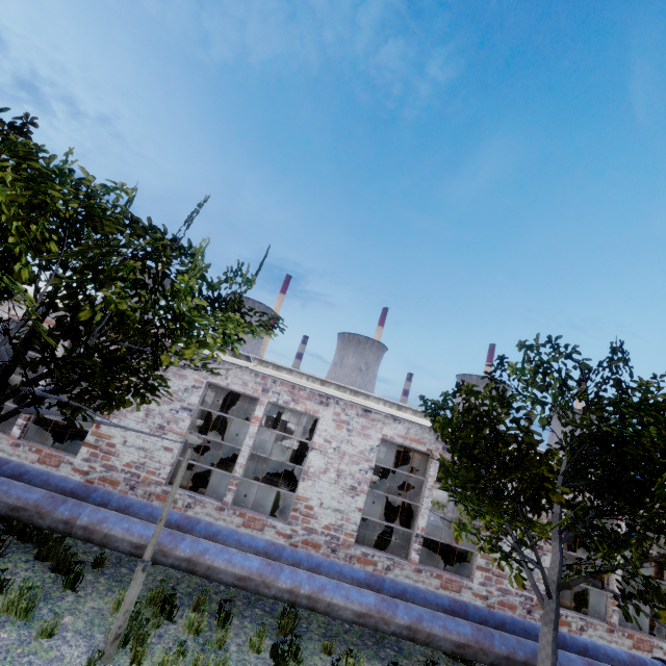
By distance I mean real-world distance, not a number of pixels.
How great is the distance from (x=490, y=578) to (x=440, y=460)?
4.99 meters

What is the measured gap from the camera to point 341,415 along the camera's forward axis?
10.5 meters

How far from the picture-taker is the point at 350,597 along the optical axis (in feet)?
21.2

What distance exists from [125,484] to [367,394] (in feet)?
83.4

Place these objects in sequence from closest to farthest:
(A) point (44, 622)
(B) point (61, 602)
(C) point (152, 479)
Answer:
(A) point (44, 622), (B) point (61, 602), (C) point (152, 479)

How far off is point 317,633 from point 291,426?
81.6 feet

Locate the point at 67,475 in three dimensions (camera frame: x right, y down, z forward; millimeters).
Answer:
(-7454, 3982, 9336)

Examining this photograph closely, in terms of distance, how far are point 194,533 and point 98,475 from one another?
418 cm

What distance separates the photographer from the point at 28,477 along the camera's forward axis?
7262 mm

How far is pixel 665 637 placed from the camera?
1009 centimetres

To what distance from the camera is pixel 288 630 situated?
21.5 ft

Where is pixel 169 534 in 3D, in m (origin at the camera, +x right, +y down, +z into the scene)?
(-3.20, 3.93, 6.50)

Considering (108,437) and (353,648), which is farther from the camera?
(108,437)

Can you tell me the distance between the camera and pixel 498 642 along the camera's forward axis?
6562mm

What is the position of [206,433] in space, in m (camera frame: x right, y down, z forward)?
(-6.96, 5.53, 18.34)

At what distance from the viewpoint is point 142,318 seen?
31.7ft

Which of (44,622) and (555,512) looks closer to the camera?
(44,622)

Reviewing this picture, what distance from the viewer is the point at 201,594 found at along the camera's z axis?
712cm

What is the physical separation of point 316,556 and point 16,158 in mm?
8759

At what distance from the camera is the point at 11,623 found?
16.4 ft

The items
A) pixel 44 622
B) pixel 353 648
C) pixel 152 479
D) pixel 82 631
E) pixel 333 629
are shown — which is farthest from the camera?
pixel 152 479

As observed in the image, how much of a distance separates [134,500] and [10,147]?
705 cm

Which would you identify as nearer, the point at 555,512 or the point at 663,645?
the point at 555,512
